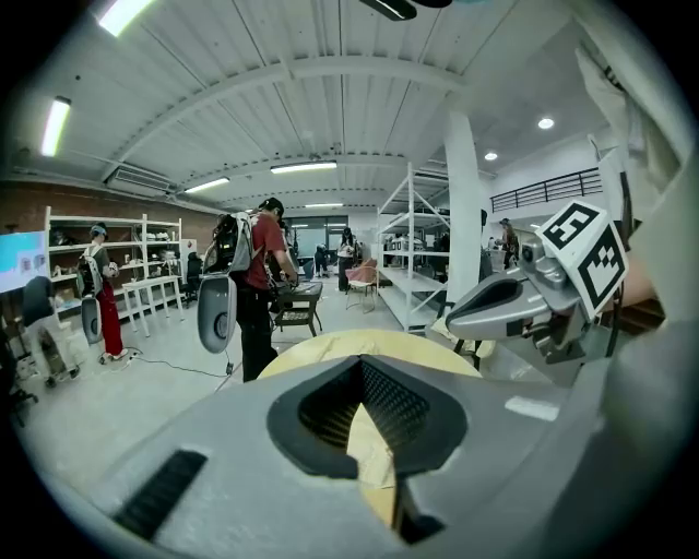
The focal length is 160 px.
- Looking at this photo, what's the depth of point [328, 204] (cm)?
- 482.6 cm.
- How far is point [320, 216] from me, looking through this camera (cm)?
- 503.5 cm.
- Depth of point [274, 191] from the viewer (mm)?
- 4219 mm.
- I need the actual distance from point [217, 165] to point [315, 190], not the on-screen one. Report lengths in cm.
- 266.5 cm.
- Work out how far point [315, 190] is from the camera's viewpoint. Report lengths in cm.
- 448.5 cm.
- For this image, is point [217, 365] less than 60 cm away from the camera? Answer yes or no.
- No.
